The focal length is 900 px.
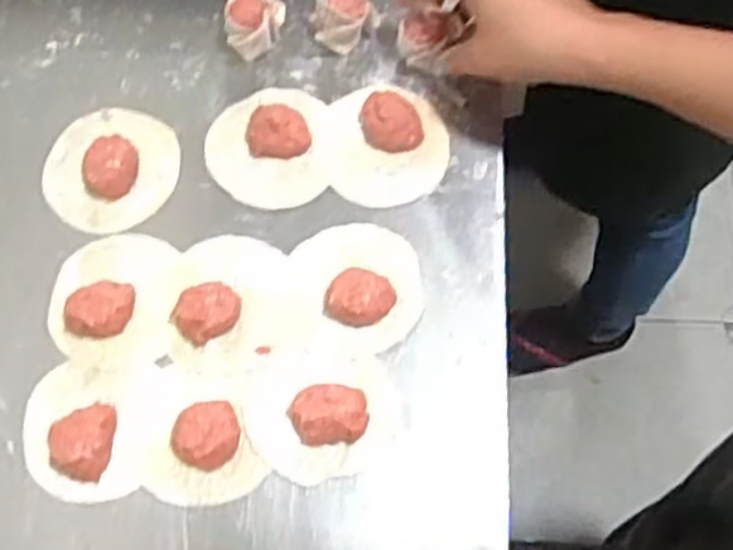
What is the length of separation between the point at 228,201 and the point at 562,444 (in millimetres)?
830

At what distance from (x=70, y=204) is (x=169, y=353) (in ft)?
0.384

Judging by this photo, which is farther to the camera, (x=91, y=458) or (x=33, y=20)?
(x=33, y=20)

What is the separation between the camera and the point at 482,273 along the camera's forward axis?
53.0 cm

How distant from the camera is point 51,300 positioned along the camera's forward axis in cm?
53.2

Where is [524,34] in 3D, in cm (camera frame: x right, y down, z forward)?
(8.4, -12.8, 47.3)

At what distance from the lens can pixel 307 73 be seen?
583 mm

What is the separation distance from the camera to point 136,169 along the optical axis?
55.4 centimetres

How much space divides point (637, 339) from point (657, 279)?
298 millimetres

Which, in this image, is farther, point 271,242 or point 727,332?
point 727,332

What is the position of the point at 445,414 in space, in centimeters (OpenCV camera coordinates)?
(4.4, 7.8, 49.9)

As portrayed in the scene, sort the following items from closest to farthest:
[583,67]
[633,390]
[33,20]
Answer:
[583,67], [33,20], [633,390]

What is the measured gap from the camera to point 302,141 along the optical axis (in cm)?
55.6

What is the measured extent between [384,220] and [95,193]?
0.581 ft

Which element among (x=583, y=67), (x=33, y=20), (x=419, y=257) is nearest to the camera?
(x=583, y=67)

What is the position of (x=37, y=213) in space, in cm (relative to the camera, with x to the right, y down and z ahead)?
(-20.1, -3.7, 55.3)

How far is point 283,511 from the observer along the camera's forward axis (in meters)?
0.483

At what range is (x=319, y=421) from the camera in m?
0.482

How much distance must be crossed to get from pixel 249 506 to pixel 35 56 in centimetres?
33.1

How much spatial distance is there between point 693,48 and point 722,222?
40.47 inches

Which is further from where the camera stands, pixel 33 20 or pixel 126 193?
pixel 33 20

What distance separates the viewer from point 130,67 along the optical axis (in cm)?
58.9

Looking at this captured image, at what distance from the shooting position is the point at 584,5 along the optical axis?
0.478 meters
